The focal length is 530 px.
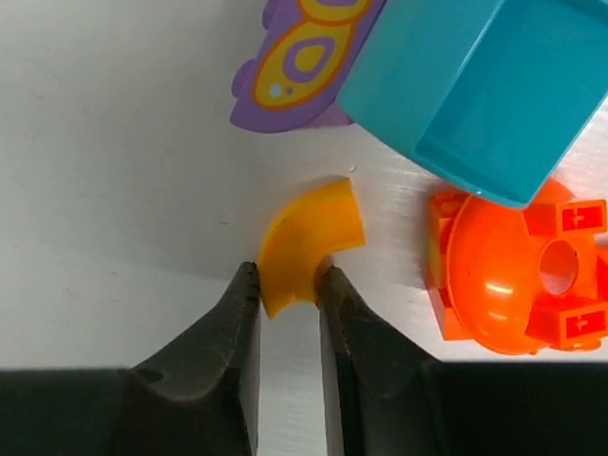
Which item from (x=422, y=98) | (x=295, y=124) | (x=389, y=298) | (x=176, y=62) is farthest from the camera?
(x=389, y=298)

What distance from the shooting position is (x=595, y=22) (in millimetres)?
75

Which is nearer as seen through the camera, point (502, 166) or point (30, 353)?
point (502, 166)

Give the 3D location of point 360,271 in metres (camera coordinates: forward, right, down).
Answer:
(0.151, 0.016, 0.012)

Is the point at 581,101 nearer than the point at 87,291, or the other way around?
the point at 581,101

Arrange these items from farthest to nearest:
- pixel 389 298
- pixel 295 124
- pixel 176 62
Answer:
pixel 389 298
pixel 176 62
pixel 295 124

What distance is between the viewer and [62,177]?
14.1 cm

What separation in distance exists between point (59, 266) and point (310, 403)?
0.286 feet

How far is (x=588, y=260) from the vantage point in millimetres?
130

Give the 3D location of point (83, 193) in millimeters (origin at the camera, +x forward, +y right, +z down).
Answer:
(143, -60, -9)

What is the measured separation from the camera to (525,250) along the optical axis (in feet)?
0.398

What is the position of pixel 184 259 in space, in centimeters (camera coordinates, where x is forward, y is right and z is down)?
(15.1, -3.4, 0.9)

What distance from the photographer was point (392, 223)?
14.4 centimetres

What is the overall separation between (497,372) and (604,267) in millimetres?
122

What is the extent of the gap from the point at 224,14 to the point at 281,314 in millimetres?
85

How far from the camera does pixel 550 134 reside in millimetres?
82

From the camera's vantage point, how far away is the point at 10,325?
0.531 feet

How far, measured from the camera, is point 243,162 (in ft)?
0.454

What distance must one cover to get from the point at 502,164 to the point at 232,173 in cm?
7.5

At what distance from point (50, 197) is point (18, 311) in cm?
4.1

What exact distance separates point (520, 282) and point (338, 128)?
0.187 ft

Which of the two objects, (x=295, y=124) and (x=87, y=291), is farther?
(x=87, y=291)

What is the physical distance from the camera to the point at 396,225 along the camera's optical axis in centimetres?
14.5
